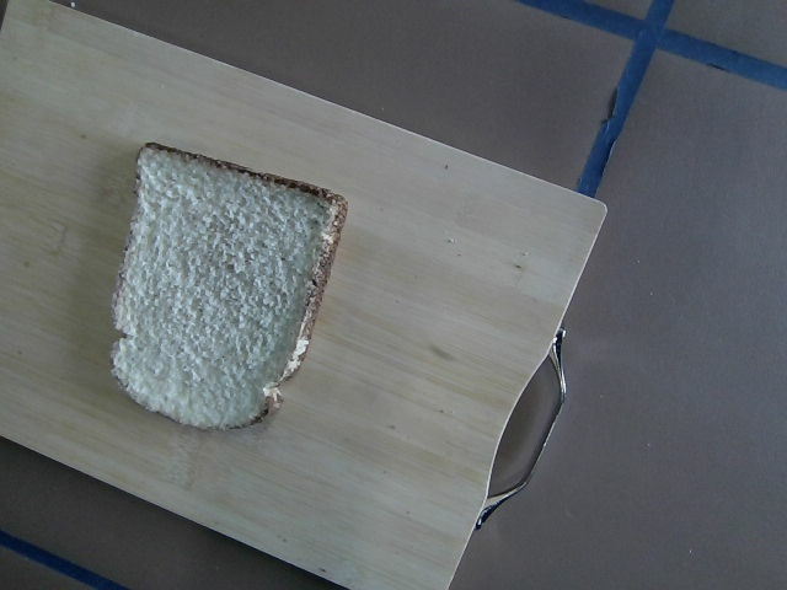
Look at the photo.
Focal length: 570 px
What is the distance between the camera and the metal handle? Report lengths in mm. 315
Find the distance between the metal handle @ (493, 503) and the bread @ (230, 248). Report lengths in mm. 201
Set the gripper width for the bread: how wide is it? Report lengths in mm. 110
